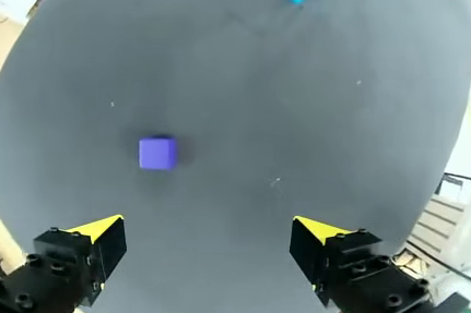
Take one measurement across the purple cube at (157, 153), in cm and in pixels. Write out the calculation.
Real size ≈ 3.1 cm
Edges: (157, 137), (157, 169)
Size in pixels = 169 − 137 = 32 px
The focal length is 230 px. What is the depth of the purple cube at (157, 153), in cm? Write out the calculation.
Distance = focal length × real size / size in pixels = 230 × 3.1 / 32 = 22.3 cm
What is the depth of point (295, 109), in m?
0.233
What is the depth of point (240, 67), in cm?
23.8
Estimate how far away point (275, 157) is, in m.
0.235
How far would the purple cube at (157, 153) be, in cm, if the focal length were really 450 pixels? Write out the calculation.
Distance = focal length × real size / size in pixels = 450 × 3.1 / 32 = 43.6 cm
